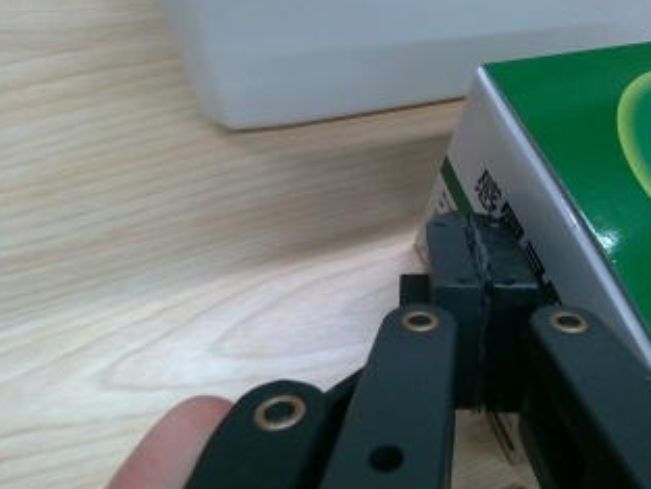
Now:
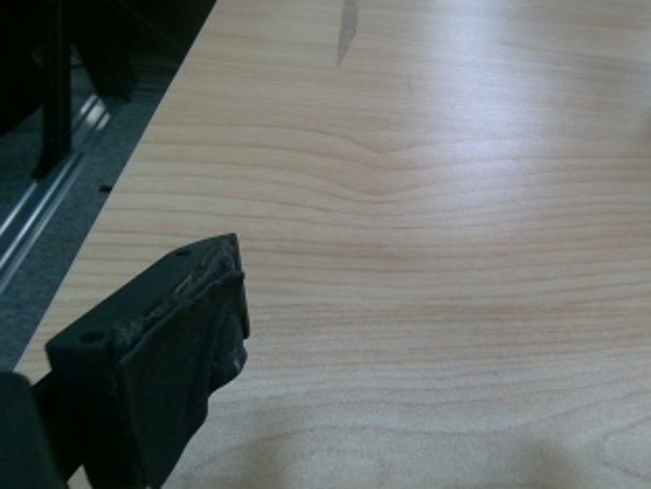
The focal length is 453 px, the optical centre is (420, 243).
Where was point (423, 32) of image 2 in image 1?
out of view
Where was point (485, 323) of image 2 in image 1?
[6, 277]
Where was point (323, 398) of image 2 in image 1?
out of view
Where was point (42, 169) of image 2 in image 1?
out of view
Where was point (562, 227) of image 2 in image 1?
[131, 146]
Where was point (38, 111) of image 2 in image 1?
out of view
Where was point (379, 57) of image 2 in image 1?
out of view
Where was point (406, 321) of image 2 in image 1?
out of view
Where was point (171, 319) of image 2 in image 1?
on the gripper
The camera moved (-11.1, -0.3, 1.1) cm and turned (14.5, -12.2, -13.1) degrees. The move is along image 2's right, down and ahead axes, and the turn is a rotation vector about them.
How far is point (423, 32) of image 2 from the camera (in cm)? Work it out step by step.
Match in image 1: out of view, so can't triangulate
Estimated depth ≈ 25.5 cm
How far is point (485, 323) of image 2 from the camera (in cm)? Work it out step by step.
Match in image 1: (6, 277)
Lens distortion: small
Without the rotation = (6, 277) rotated by (-14.5, 12.2, 13.1) degrees = (139, 307)
Shift in x = 139 - 485 = -346 px
Pixels from centre = 139 - 420 = -281 px
Depth = (focal length * move right - pixels from centre * move ahead) / shift = (453 * (-11.1) - (-281) * 1.1) / (-346) = (-5028.3 - (-309.1)) / (-346) = -4719.2 / (-346) = 13.6 cm
